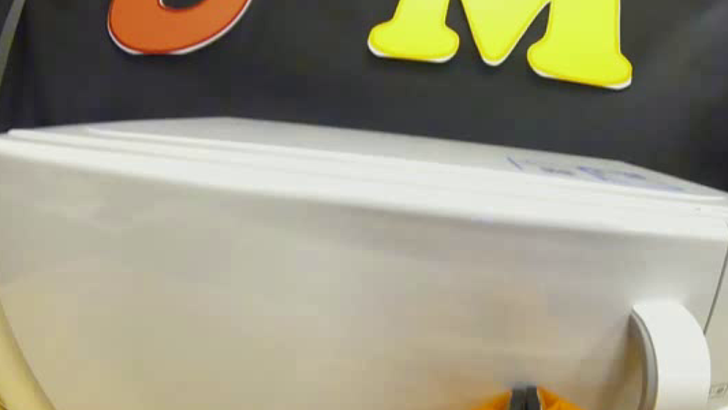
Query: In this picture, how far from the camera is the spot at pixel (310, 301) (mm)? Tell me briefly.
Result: 131 mm or so.
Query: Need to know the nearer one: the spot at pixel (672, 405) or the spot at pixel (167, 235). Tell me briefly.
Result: Pretty sure it's the spot at pixel (672, 405).
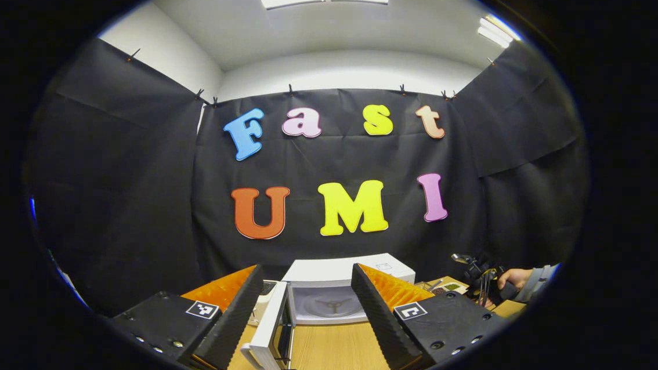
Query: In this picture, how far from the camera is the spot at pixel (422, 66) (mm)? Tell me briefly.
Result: 1610 mm or so.
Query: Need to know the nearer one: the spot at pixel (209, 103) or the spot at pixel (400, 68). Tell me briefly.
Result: Pretty sure it's the spot at pixel (209, 103).
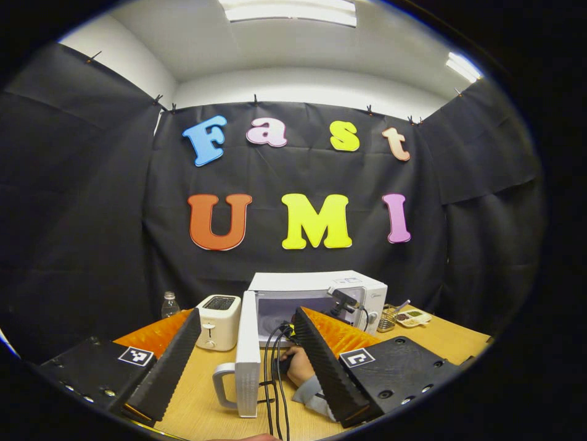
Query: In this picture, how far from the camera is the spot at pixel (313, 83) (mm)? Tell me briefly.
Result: 1691 mm or so.
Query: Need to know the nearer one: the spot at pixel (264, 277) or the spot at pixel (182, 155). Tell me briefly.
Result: Pretty sure it's the spot at pixel (264, 277).
